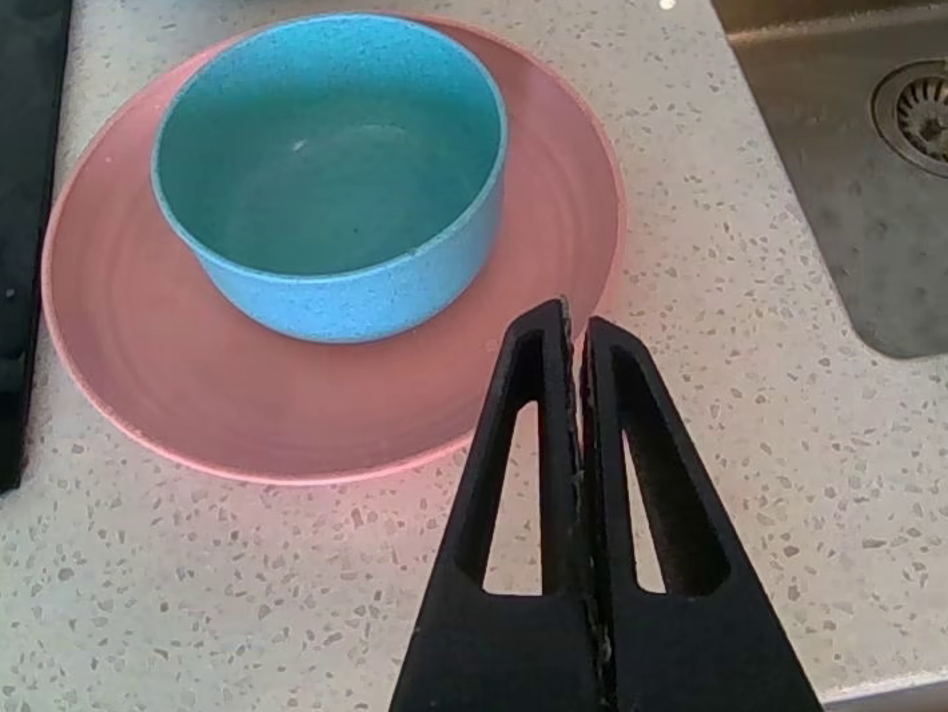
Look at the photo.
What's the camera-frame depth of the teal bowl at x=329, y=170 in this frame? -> The camera is 34.4 centimeters from the teal bowl at x=329, y=170.
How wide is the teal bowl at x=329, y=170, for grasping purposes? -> I'd put it at 11.9 centimeters.
